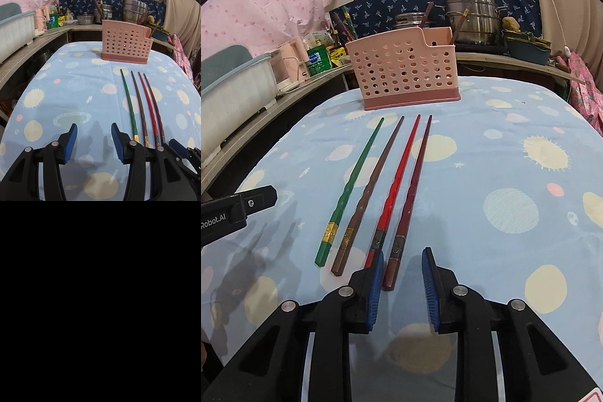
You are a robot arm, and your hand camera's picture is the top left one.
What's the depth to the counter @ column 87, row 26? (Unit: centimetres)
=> about 67.7 centimetres
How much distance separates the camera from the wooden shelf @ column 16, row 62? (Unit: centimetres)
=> about 20.2 centimetres
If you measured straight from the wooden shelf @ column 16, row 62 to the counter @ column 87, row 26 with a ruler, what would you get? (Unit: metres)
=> about 0.749 metres
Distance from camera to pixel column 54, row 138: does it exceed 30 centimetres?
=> no
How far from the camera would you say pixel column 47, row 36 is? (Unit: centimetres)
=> about 37.8 centimetres
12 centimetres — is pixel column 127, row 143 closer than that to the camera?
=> yes
